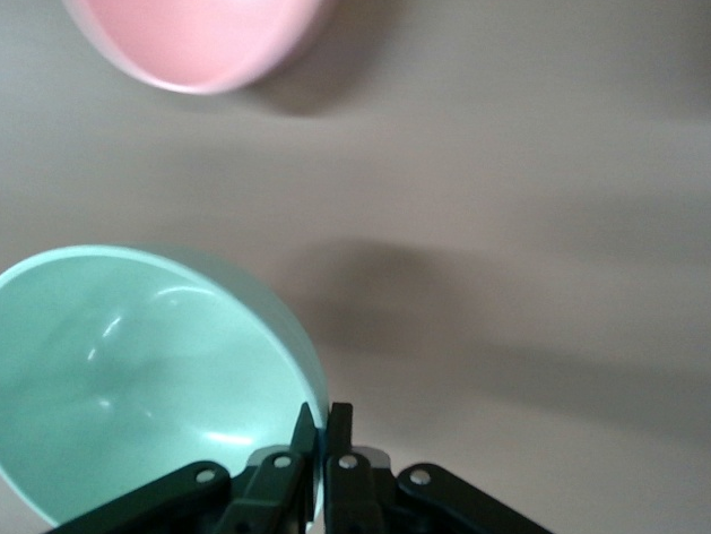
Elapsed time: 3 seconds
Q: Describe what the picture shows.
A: A black gripper is at the rim of a pale green bowl on a plain greyish surface, with part of a pink bowl at the top edge.
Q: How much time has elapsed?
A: 3 seconds have elapsed.
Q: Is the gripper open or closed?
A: The gripper is closed, or nearly so, on the rim of a bowl.
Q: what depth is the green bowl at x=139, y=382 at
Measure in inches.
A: Looks like 7.7in.
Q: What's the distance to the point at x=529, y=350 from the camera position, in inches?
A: Estimated at 9.2in.
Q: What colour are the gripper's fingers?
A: The gripper's fingers are black.
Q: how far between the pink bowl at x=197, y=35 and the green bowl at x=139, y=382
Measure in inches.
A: I'd say 6.7in.
